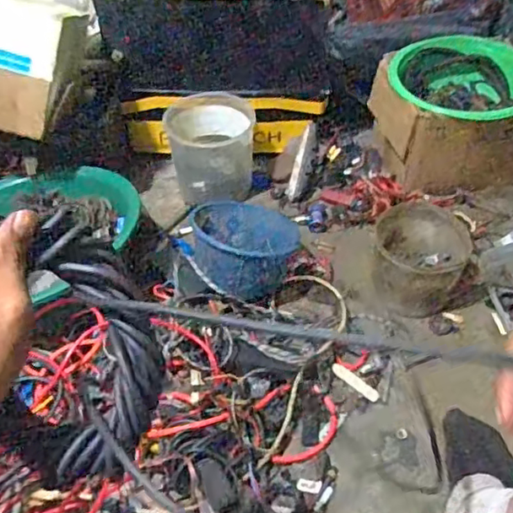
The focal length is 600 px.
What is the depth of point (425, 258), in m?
0.97
